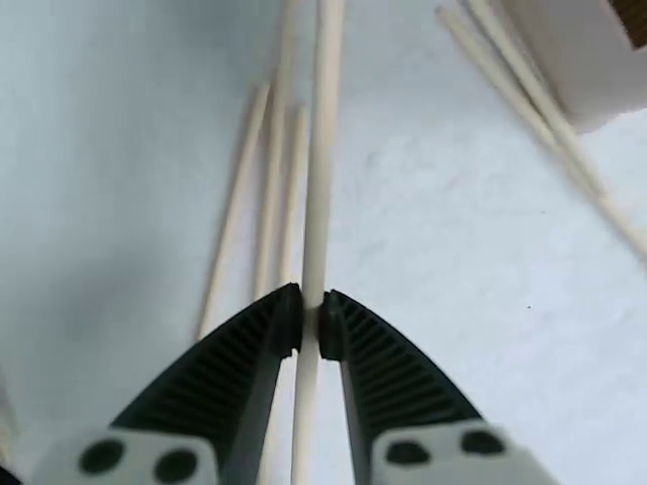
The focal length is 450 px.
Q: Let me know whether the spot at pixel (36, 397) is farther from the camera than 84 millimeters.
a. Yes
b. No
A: a
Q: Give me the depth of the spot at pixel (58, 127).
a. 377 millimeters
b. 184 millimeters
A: b
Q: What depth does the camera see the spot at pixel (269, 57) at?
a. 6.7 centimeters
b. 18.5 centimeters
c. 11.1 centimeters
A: b
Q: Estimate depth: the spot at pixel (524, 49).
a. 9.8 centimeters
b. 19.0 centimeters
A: b
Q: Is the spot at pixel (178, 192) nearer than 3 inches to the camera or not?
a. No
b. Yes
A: a
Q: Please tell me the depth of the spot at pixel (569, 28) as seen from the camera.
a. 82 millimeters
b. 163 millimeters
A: b
